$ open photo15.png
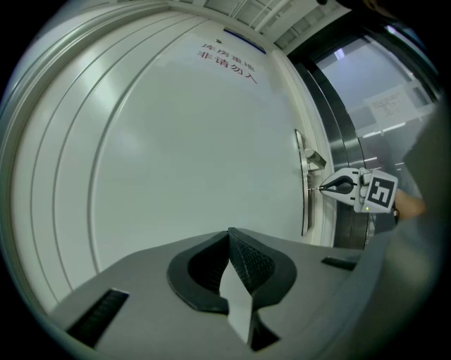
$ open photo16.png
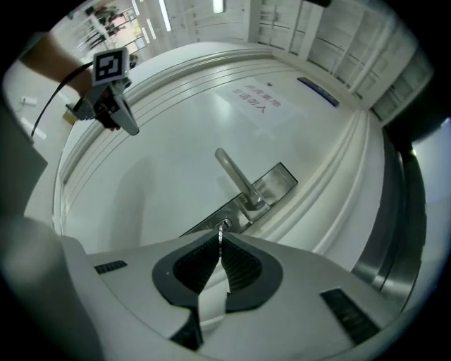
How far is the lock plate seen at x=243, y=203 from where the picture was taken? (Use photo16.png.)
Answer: Roughly 22.2 cm.
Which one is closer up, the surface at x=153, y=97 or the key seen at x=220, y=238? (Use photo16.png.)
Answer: It looks like the key seen at x=220, y=238 is nearer.
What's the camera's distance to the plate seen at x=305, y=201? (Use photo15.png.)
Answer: Roughly 26.1 cm.
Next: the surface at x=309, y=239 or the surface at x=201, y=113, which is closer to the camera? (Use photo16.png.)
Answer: The surface at x=309, y=239 is the nearer one.
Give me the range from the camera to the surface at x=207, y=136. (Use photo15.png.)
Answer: Maybe 15.4 cm.
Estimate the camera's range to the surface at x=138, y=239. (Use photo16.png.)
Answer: Roughly 21.0 cm from the viewpoint.
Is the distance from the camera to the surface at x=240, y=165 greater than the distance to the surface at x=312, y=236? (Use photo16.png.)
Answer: yes
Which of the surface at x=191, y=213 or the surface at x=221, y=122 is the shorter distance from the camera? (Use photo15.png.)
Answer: It looks like the surface at x=191, y=213 is nearer.
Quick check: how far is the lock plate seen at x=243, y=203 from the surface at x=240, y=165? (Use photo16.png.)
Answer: Just about 9.6 cm.
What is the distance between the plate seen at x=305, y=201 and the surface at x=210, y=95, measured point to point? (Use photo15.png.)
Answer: I'd say 35.1 cm.
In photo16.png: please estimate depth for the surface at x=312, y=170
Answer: It's about 24.5 cm away.
